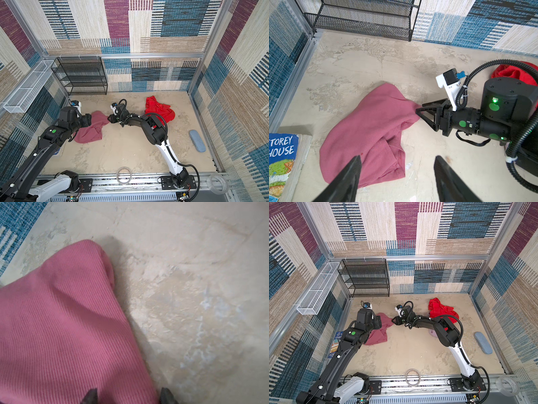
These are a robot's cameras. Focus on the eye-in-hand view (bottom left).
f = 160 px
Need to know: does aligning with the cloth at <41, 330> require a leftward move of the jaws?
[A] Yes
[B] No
A
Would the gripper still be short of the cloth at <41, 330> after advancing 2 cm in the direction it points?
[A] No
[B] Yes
B
